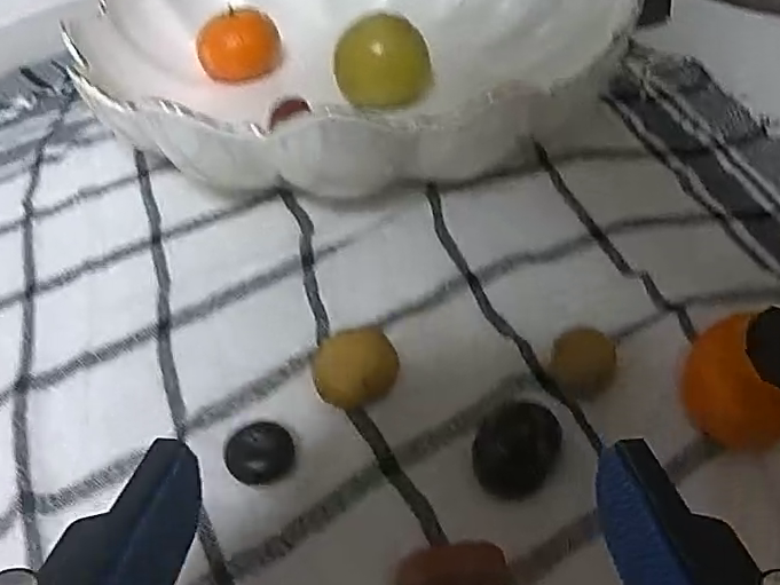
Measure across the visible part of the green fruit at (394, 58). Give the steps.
True size ≈ 4.6 cm
Edge pixels: (333, 69), (428, 53)
Size in the image = √((428 - 333)² + (69 - 53)²) = 96 px
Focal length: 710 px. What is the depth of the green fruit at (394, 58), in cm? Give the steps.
Distance from the camera = focal length × true size / size in the image = 710 × 4.6 / 96 = 34.0 cm
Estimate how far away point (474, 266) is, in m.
0.27
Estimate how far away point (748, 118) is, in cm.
34.3
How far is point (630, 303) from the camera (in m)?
0.25
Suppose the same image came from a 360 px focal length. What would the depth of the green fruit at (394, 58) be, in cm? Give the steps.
Distance from the camera = focal length × true size / size in the image = 360 × 4.6 / 96 = 17.2 cm
